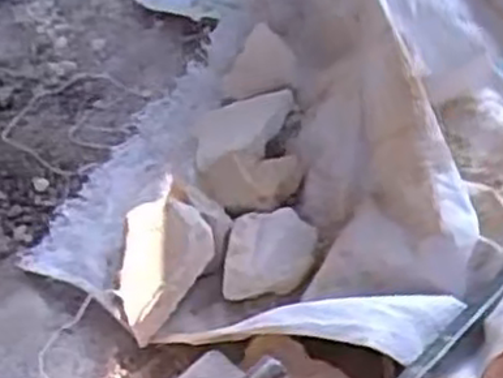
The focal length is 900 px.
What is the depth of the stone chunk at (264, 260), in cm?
74.5
